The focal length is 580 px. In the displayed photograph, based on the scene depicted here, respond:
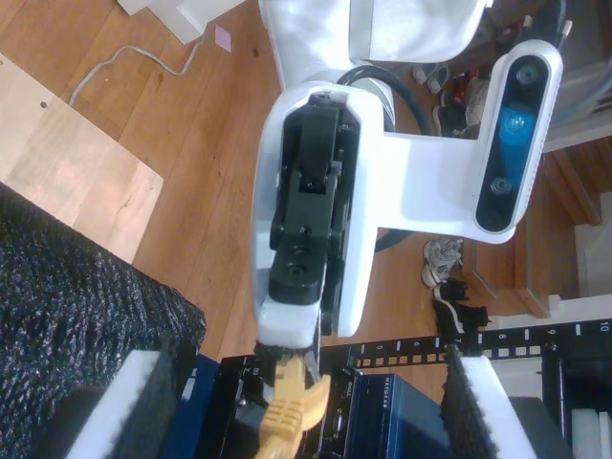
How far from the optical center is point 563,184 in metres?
4.11

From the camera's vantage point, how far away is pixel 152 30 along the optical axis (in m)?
1.93

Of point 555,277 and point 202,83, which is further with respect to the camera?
point 555,277

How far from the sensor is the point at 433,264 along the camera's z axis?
3.07 meters

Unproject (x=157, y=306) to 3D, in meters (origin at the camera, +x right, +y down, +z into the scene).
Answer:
(-0.171, 0.086, 0.641)

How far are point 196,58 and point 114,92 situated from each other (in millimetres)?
410

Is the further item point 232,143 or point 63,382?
point 232,143

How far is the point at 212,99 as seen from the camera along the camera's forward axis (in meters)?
2.10

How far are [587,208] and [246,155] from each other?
3.01 metres

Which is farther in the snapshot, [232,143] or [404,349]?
[232,143]

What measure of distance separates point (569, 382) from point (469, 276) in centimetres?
257.5

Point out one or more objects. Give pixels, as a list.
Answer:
- plug [287, 412]

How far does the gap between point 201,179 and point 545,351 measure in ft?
5.23

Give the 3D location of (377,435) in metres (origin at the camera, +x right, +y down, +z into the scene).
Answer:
(0.063, 0.203, 0.572)

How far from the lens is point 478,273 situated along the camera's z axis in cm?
299.3

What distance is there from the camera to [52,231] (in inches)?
22.14

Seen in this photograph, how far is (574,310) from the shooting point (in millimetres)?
3432

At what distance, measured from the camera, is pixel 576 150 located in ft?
13.77
